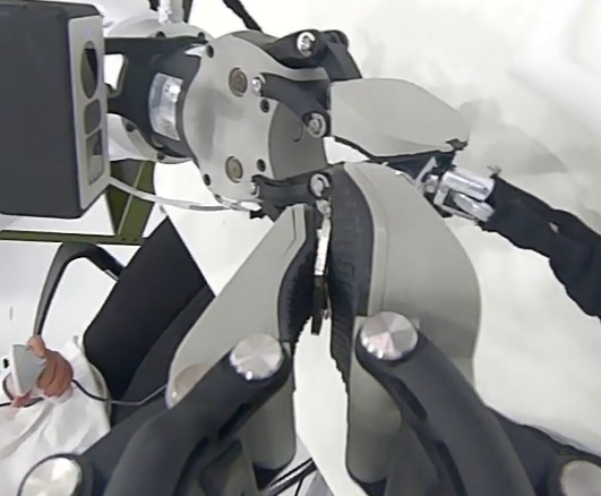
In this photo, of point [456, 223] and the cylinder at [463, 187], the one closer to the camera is the cylinder at [463, 187].
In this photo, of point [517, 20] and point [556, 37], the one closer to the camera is point [556, 37].
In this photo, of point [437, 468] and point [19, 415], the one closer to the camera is point [437, 468].
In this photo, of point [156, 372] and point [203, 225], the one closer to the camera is point [203, 225].
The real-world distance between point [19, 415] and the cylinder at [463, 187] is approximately 881 millimetres.
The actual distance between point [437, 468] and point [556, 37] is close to 185 millimetres.
